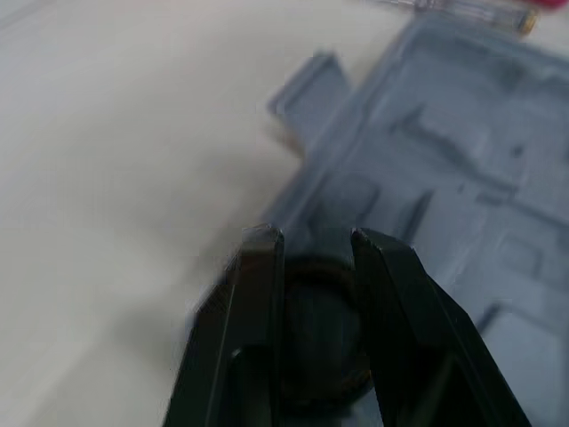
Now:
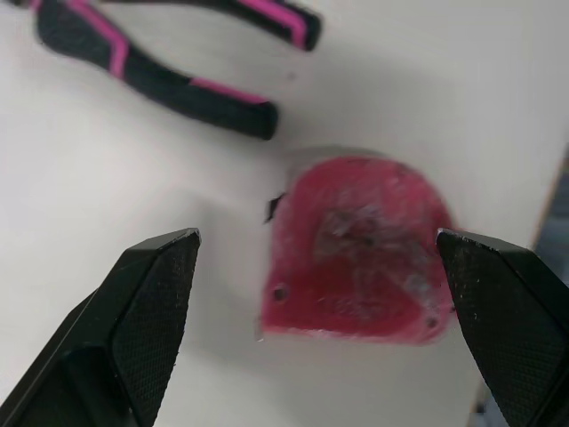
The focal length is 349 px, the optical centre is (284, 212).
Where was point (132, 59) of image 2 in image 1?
out of view
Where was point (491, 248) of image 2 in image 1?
on the gripper
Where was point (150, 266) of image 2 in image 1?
on the gripper
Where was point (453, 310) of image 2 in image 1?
on the gripper
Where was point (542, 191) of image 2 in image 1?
out of view
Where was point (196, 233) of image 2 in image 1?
on the gripper
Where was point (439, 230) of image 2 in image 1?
on the gripper
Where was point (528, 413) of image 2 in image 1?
on the gripper
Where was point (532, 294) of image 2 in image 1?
on the gripper
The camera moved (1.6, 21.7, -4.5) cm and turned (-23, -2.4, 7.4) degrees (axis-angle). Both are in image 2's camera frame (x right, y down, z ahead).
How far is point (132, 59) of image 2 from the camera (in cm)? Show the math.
In image 1: out of view, so can't triangulate
Depth by eye ~ 11.7 cm
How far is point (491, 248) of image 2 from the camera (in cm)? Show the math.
In image 1: it moves with the camera, so can't triangulate
Depth by eye ~ 7.7 cm
